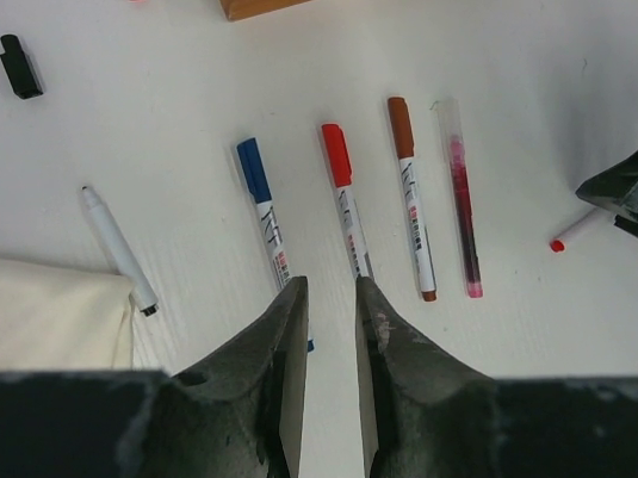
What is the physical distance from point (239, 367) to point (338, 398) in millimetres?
247

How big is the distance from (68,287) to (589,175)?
370 millimetres

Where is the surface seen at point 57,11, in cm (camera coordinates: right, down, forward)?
(-15.4, -13.5, 27.4)

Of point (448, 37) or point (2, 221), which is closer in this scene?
point (2, 221)

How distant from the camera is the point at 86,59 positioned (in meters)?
0.28

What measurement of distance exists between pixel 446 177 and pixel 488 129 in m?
0.05

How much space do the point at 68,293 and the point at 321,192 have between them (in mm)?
159

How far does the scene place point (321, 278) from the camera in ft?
1.01

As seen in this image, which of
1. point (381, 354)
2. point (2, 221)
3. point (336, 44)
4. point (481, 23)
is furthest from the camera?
point (481, 23)

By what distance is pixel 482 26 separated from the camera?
33.4cm

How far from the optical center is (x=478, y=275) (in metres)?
0.33

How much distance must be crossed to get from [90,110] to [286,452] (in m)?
0.26

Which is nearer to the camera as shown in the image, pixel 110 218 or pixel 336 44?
pixel 110 218

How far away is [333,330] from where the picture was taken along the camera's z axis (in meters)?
0.31

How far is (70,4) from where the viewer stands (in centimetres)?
27.6

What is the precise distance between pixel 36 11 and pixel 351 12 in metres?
0.19

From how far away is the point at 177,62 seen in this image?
0.947ft

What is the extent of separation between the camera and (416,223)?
313 millimetres

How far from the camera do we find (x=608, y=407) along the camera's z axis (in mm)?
32

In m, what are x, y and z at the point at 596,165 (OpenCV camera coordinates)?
(0.219, -0.058, 0.354)

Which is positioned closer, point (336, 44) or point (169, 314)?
point (169, 314)

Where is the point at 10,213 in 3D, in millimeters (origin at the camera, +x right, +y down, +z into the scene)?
(-176, -14, 269)

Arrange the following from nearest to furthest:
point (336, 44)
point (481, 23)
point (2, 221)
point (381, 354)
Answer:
point (381, 354)
point (2, 221)
point (336, 44)
point (481, 23)
